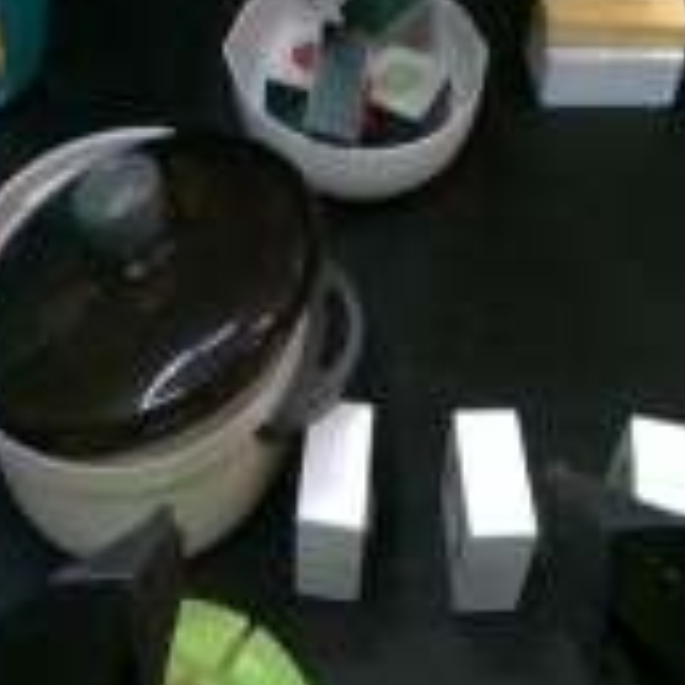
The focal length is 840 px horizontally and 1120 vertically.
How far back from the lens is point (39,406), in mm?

Roughly 226 mm.

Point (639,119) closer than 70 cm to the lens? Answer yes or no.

Yes.

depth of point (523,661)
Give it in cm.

Close to 26.3 cm.

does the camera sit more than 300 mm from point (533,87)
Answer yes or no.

Yes.

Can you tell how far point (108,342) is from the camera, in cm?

Its depth is about 23.4 cm.

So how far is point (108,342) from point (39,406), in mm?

The distance is about 23 mm.

